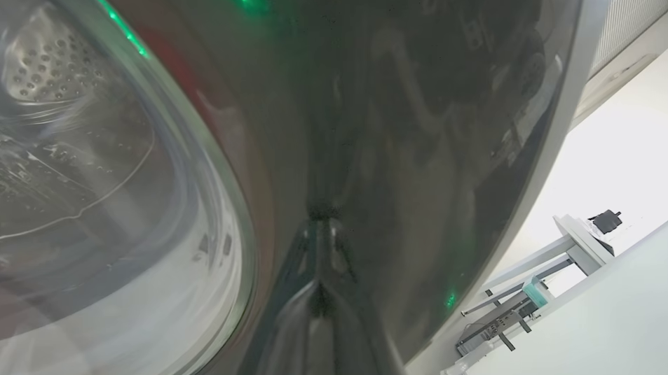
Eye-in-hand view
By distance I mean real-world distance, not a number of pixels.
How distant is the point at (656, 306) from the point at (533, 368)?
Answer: About 0.43 metres
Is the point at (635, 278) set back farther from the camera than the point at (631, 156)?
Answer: No
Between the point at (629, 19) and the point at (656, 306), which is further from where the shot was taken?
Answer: The point at (629, 19)
